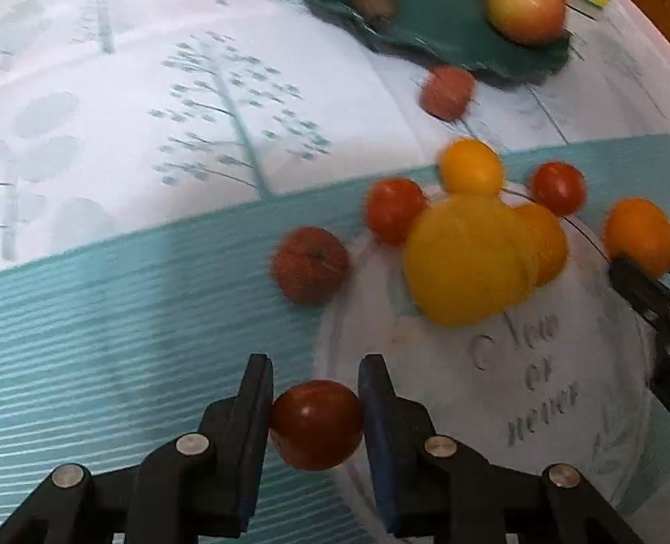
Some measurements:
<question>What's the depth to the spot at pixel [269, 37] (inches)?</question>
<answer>about 8.9 in</answer>
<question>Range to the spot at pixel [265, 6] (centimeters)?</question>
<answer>about 23.8 cm</answer>
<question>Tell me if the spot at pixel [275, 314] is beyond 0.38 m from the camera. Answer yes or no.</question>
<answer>no</answer>
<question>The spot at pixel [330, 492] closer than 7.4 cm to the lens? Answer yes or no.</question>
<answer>no</answer>
